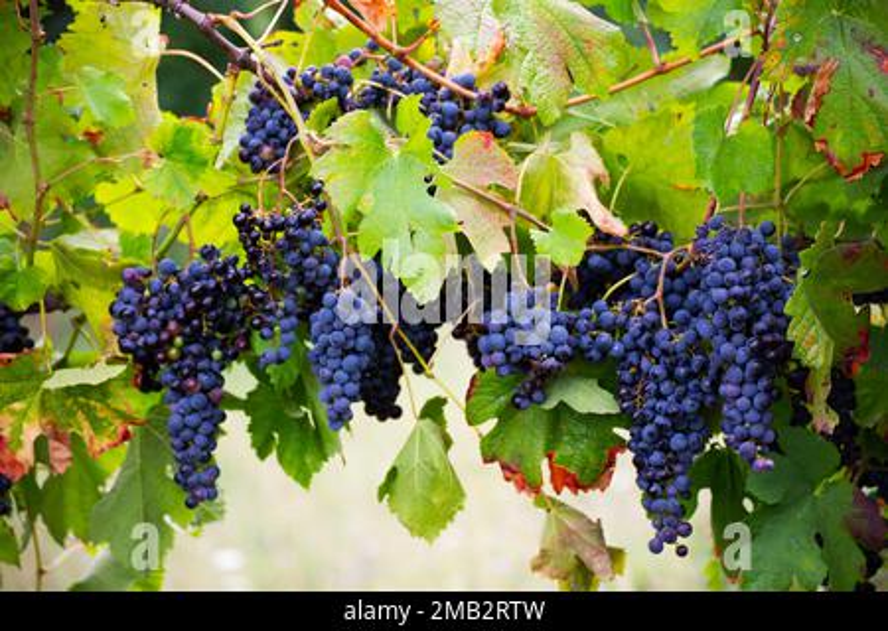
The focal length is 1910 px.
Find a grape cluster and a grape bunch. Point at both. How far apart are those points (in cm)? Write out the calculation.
Grape cluster: at (664, 348), depth ≈ 130.9 cm
Grape bunch: at (186, 351), depth ≈ 138.2 cm
Offset in the image plane ≈ 33.6 cm
Depth offset = 138.2 − 130.9 = 7.3 cm
Total distance = √(offset in the image plane² + depth offset²) = √(33.6² + 7.3²) = 34.4 cm
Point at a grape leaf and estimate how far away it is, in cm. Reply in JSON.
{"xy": [391, 196], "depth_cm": 129.7}
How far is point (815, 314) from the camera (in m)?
1.279
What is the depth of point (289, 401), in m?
1.558
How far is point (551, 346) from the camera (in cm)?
132.0
